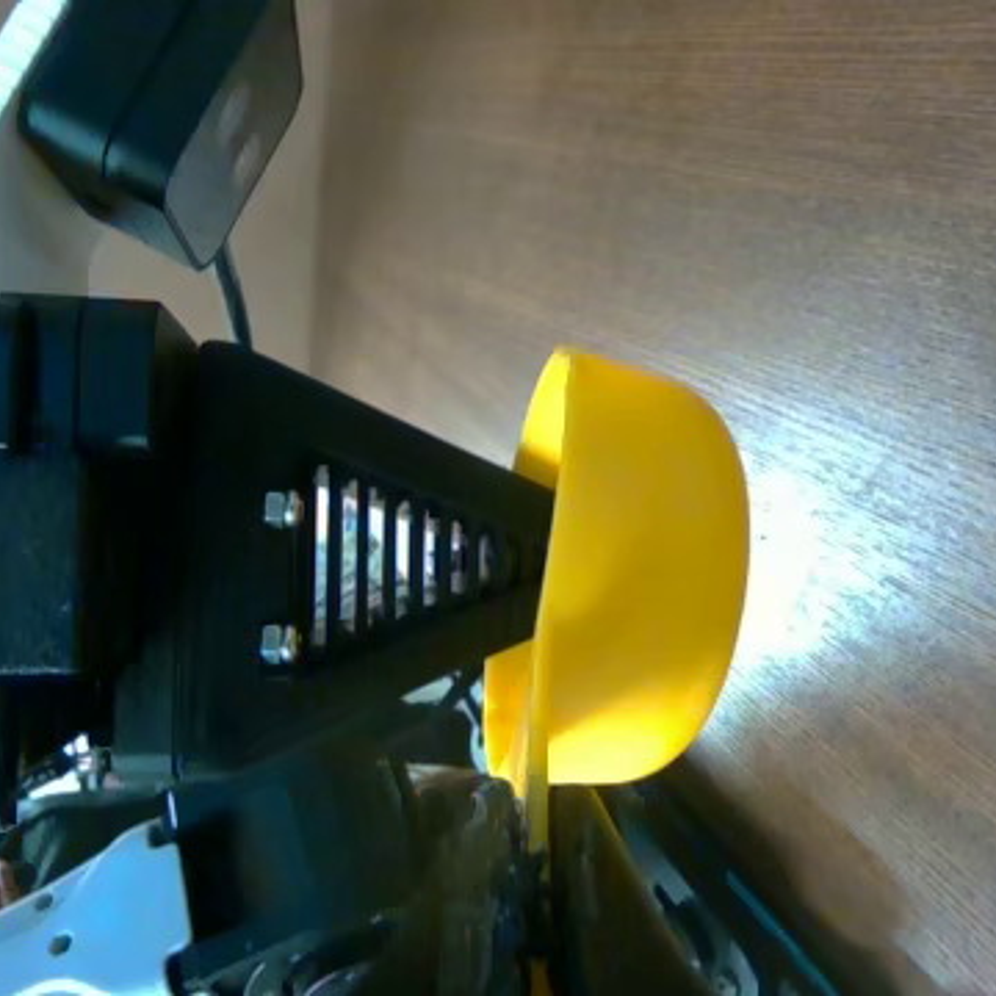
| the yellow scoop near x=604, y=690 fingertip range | 31 millimeters. |
